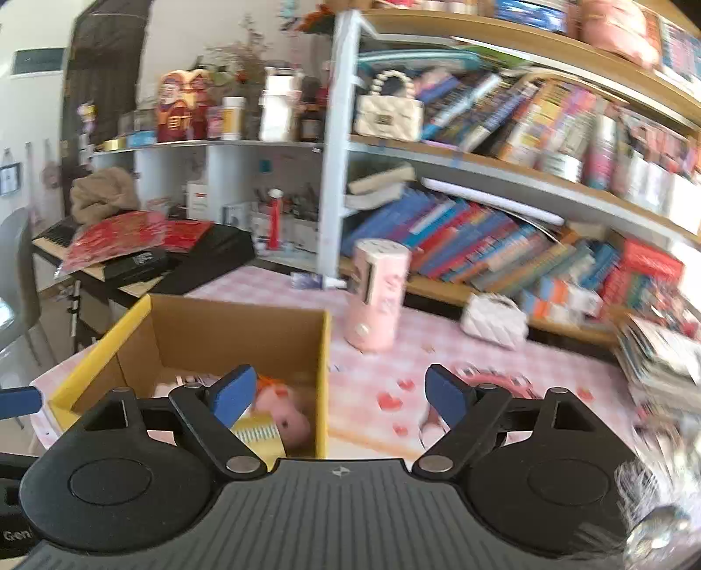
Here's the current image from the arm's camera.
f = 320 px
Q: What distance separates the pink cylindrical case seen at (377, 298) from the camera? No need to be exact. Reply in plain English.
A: That's 47 cm.
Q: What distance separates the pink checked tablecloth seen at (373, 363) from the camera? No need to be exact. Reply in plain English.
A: That's 48 cm.
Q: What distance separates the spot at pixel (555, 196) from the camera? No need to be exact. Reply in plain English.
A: That's 64 cm.
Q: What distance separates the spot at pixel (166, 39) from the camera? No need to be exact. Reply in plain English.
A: That's 97 cm.
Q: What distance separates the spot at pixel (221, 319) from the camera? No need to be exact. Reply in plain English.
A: That's 38 cm.
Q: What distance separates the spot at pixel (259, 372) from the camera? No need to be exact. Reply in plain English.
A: That's 41 cm.
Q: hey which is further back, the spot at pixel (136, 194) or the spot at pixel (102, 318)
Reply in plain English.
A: The spot at pixel (102, 318) is more distant.
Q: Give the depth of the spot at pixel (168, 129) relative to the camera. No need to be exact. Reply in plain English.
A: Estimated at 80 cm.
